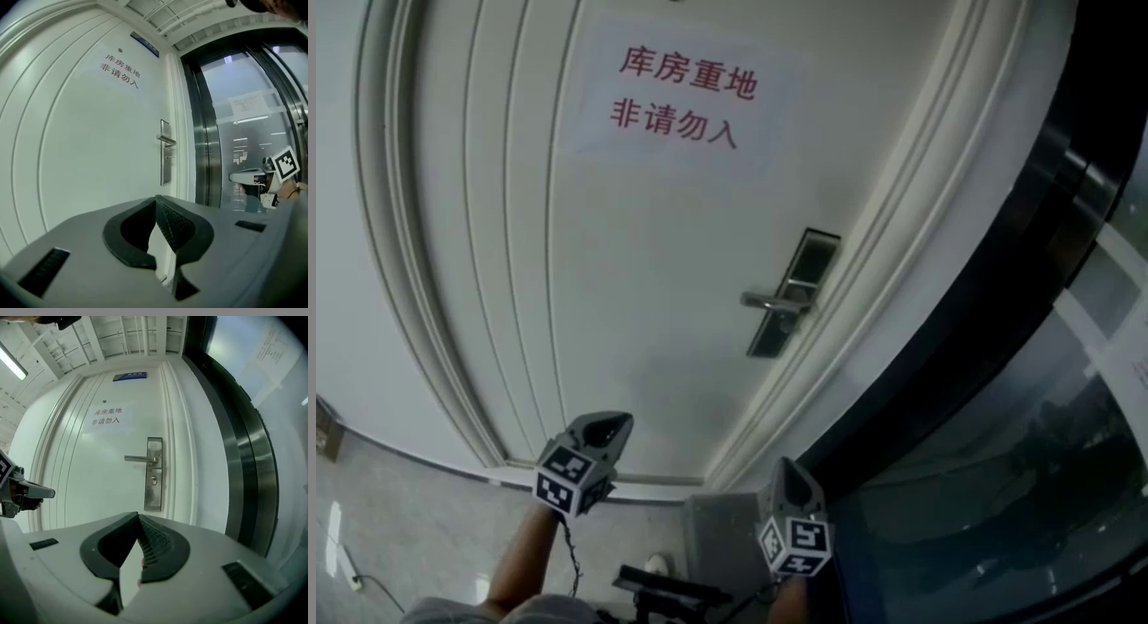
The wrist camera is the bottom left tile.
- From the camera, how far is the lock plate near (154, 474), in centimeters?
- 39.3 centimeters
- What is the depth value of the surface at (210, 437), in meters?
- 0.425 meters
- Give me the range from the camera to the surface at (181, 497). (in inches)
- 13.5 inches
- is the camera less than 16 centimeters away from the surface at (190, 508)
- no
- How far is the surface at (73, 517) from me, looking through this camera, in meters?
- 0.330 meters
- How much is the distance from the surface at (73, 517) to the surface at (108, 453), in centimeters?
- 38.9 centimeters
